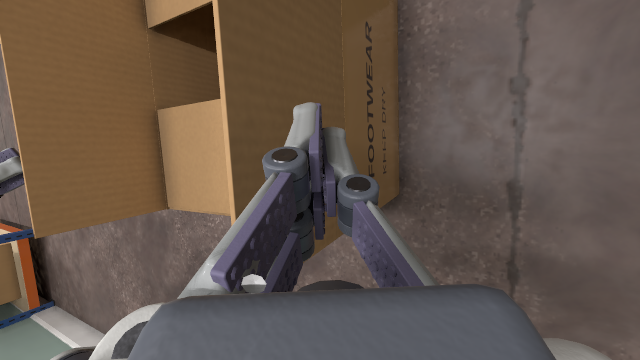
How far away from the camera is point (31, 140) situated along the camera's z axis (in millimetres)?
324

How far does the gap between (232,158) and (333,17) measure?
0.623 feet

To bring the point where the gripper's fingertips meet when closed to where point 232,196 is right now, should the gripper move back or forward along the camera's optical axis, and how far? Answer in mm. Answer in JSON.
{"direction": "forward", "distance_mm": 25}

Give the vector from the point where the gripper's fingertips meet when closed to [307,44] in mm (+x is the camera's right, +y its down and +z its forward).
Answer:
(-11, -100, 91)

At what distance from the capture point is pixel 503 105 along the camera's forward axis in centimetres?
42.4

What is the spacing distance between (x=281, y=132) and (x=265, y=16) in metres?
0.075

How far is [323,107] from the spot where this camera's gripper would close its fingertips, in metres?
0.129

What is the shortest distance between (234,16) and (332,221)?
7.33 inches

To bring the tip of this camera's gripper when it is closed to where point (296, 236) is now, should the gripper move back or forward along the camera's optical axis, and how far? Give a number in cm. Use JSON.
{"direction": "back", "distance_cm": 3.5}

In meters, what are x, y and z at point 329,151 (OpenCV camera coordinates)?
(0.004, -0.012, 0.118)

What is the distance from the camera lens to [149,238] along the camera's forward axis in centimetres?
96.1

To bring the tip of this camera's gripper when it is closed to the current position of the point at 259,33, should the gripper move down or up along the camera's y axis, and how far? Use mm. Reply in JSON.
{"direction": "up", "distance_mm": 82}

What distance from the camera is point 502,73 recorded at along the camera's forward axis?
16.51 inches

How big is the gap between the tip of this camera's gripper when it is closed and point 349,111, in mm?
184

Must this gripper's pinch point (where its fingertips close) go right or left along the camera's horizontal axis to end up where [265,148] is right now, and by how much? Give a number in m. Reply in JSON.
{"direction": "left", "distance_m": 0.037}

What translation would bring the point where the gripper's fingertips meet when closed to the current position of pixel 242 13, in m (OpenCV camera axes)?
(-0.046, -0.087, 0.028)

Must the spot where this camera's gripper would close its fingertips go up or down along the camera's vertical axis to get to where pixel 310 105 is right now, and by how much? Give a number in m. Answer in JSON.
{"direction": "up", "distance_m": 0.024}

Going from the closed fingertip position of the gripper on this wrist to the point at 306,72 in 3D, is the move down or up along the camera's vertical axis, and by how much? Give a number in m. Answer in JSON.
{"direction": "up", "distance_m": 0.077}

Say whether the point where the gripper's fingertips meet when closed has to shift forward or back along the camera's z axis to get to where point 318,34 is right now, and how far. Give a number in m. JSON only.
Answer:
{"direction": "forward", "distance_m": 0.106}

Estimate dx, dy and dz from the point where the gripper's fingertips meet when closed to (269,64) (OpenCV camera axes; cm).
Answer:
(-3.5, -6.6, 5.0)
